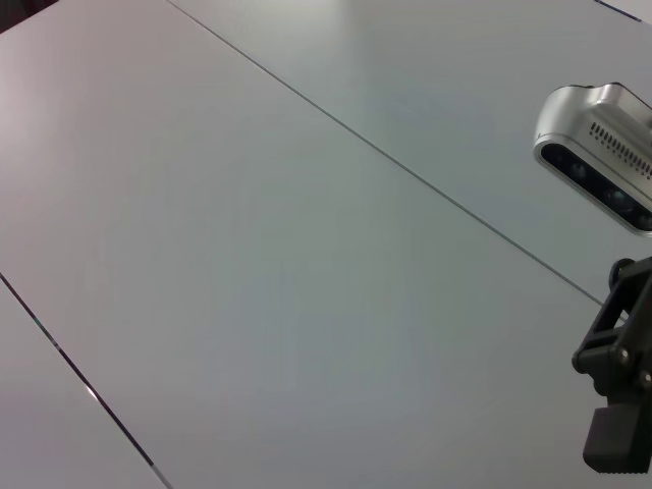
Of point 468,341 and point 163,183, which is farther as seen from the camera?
point 163,183

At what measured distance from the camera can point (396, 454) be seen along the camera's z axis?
528 millimetres

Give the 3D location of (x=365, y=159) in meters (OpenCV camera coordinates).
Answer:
(0.053, -0.102, 0.716)

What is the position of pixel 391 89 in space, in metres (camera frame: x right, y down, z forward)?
(0.091, -0.198, 0.780)

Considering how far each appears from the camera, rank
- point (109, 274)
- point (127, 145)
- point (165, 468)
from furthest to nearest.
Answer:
point (127, 145) > point (109, 274) > point (165, 468)

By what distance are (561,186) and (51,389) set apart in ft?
1.827

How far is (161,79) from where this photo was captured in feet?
2.670

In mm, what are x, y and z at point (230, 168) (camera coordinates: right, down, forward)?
(-103, -92, 721)

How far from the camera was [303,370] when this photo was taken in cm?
57.6

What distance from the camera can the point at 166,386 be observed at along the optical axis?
1.889 feet

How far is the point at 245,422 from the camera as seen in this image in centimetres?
55.3

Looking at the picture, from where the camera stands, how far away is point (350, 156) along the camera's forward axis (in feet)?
2.364

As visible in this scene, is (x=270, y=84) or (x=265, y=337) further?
(x=270, y=84)

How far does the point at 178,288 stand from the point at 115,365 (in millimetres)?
95

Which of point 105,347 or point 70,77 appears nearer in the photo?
point 105,347

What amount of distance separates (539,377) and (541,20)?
516 mm

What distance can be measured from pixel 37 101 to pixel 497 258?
1.974ft

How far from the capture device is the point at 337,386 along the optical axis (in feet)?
1.855

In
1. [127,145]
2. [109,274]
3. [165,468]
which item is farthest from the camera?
[127,145]

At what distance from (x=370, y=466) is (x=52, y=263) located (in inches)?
15.30

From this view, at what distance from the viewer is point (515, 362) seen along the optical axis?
1.865 feet

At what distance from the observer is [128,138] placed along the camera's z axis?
75.7cm

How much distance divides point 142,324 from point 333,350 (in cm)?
19.1
